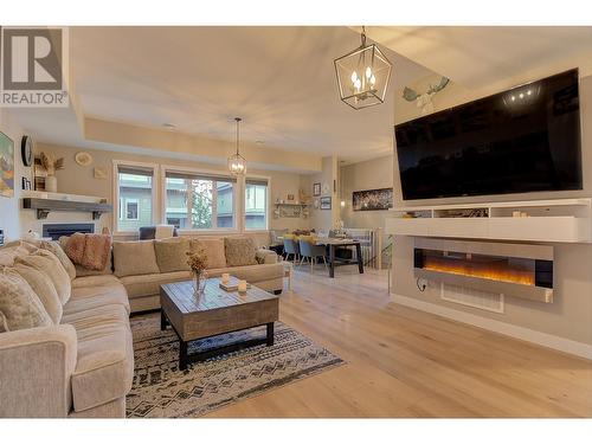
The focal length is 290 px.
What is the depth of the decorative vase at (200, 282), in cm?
266.6
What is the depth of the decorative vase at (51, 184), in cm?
449.6
